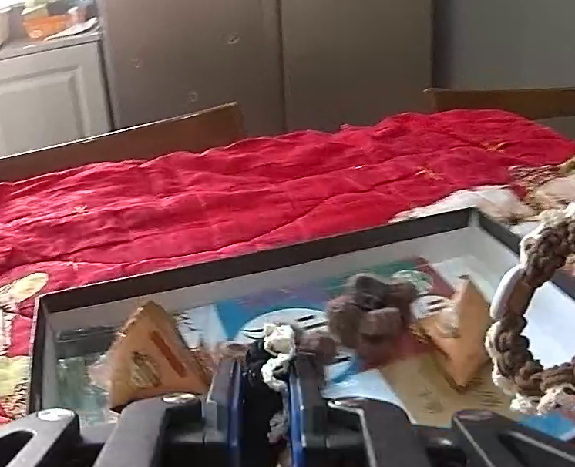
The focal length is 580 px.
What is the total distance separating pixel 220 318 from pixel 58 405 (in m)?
0.117

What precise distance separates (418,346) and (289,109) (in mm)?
1263

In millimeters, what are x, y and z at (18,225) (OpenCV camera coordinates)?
(-253, -8, 500)

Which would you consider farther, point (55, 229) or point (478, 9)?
point (478, 9)

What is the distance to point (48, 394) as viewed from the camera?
286 mm

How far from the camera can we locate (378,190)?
1.792 ft

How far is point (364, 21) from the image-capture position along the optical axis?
1.495 m

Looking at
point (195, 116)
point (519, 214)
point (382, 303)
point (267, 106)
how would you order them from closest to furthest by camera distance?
point (382, 303)
point (519, 214)
point (195, 116)
point (267, 106)

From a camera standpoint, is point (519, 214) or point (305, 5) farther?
point (305, 5)

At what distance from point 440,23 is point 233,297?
59.21 inches

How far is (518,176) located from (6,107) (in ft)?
5.083

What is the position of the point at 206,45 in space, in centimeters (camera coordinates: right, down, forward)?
(-20.1, -47.6, 138.5)

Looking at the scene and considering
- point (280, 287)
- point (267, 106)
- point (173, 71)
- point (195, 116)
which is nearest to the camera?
point (280, 287)

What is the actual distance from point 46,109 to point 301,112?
0.790 m

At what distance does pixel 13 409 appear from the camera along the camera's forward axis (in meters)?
0.296

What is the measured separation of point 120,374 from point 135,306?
0.254 ft

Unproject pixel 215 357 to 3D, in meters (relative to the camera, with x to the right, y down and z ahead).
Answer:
(-0.042, 0.073, 0.331)

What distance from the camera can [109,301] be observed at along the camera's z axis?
35.2cm

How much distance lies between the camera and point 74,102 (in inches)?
65.37

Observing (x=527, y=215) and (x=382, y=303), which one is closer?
(x=382, y=303)

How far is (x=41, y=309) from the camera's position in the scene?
0.330 m

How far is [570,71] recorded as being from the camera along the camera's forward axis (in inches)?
47.24

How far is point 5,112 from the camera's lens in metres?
1.597
